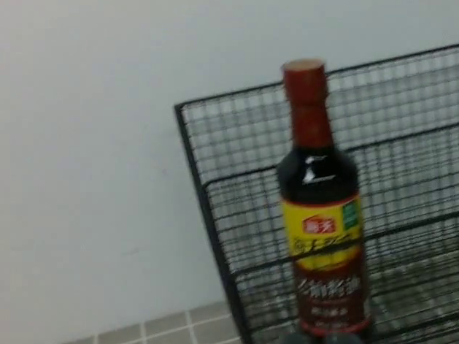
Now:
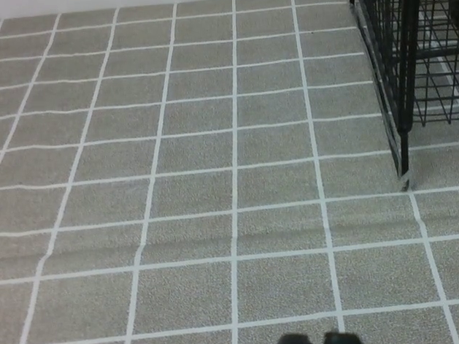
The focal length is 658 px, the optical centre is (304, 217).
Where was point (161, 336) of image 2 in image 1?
out of view
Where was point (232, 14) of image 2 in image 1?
[143, 338]
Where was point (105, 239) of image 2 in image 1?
out of view
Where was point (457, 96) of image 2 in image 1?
out of view
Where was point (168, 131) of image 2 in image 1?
out of view
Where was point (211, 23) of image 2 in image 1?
out of view
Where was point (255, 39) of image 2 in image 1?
out of view
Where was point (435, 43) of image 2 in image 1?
out of view
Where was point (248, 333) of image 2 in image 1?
out of view
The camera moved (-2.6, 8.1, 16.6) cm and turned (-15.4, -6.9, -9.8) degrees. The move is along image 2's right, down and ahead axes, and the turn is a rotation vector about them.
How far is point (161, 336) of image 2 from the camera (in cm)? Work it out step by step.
Same point in image 1: out of view, so can't triangulate
Depth by eye ≈ 29.4 cm
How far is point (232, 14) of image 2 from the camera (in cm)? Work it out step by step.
Same point in image 1: (143, 338)
Lens distortion: small
With the camera's turn undone = (143, 338) rotated by (15.4, 6.9, 9.8) degrees = (223, 138)
Disparity in y = 138 - 14 = 124 px
Pixels from centre = 138 - 217 = -79 px
Depth = (focal length * move down - pixels from centre * move ahead) / disparity = (658 * 8.1 - (-79) * 16.6) / 124 = (5329.8 - (-1311.4)) / 124 = 6641.2 / 124 = 53.6 cm
